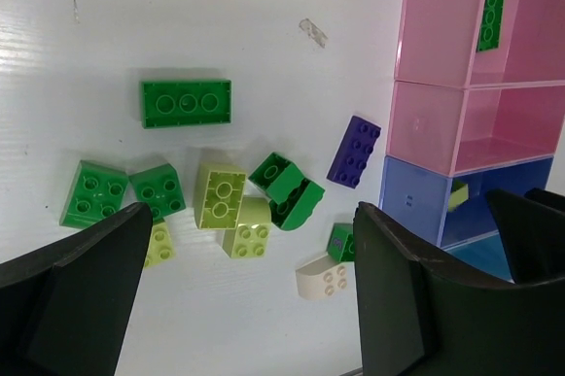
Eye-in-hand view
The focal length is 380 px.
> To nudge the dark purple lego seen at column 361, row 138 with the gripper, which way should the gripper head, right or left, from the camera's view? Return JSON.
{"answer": "right"}
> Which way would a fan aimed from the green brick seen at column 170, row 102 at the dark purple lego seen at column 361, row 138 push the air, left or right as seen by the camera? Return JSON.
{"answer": "right"}
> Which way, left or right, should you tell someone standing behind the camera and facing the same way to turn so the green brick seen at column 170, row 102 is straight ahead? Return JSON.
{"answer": "left"}
